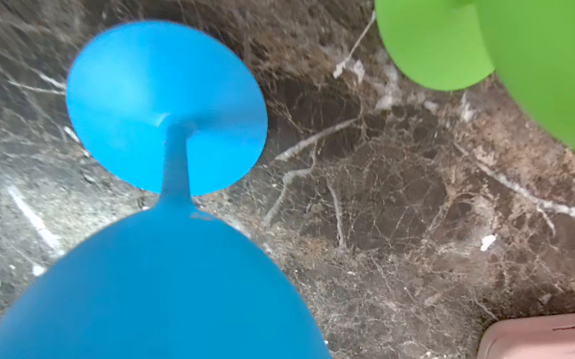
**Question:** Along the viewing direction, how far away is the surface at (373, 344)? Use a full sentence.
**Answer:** Along the camera's viewing axis, the surface at (373, 344) is 23.7 centimetres out.

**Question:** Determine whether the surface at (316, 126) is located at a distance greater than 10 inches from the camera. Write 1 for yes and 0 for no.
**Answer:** 0

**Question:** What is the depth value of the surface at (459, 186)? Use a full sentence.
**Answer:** From the viewpoint of this photo, the surface at (459, 186) is 20.6 centimetres away.

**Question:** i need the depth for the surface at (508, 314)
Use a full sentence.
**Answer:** In camera coordinates, the surface at (508, 314) has a depth of 23.2 centimetres.

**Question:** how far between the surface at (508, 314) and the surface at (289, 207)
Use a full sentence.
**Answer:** The actual distance between the surface at (508, 314) and the surface at (289, 207) is close to 16.5 centimetres.

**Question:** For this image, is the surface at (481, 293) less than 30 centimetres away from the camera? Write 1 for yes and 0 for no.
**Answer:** 1

